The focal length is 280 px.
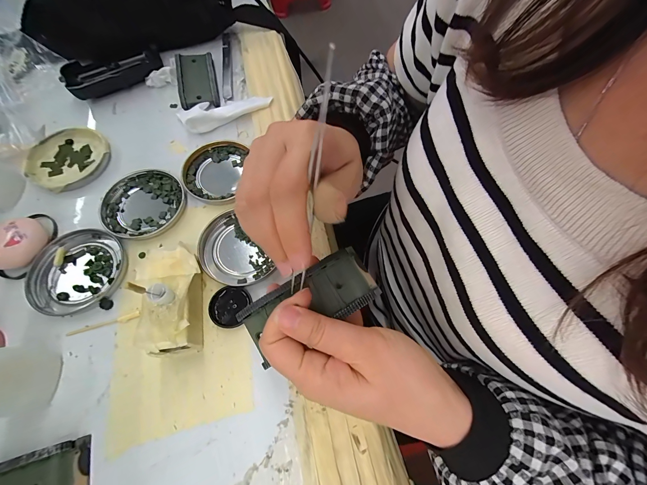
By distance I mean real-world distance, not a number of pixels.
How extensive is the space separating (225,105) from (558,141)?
0.334 metres

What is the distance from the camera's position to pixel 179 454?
204mm

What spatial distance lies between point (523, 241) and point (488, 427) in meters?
0.113

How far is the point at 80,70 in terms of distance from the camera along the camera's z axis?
0.352m

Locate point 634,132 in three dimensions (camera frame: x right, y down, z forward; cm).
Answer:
(13.4, -4.7, 12.2)

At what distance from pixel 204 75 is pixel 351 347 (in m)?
0.366

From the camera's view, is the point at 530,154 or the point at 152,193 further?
the point at 152,193

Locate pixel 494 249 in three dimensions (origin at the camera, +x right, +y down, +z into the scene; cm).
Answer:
(10.4, 0.4, 17.2)

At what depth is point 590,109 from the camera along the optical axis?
13.3 cm

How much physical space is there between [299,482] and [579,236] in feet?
0.758

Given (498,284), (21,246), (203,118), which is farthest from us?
(203,118)

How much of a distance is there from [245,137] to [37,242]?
0.221 metres

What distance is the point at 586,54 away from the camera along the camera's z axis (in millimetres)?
130

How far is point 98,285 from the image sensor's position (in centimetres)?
25.3

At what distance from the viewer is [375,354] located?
156mm

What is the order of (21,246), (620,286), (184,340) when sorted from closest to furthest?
1. (620,286)
2. (184,340)
3. (21,246)

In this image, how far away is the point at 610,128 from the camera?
128 mm

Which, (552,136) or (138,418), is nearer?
(552,136)

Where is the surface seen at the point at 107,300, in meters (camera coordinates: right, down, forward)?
(-0.188, 0.051, 0.245)

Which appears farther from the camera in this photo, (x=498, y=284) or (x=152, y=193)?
(x=152, y=193)

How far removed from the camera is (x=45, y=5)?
0.345 metres

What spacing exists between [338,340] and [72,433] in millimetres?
215

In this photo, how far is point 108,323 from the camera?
241 mm
